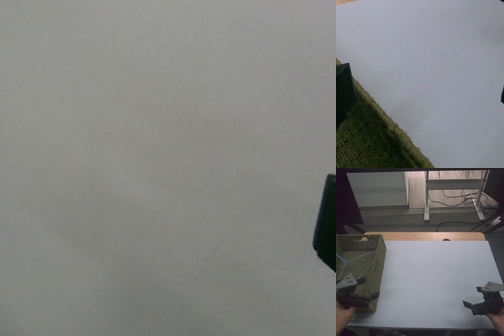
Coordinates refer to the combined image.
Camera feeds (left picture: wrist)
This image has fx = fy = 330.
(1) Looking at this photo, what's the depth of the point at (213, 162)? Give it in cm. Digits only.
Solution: 22.0
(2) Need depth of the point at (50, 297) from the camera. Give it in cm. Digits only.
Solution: 17.2
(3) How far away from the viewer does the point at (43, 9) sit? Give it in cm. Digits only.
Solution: 32.1
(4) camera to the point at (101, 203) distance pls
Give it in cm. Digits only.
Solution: 20.3
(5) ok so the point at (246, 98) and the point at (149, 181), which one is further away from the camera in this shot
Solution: point at (246, 98)
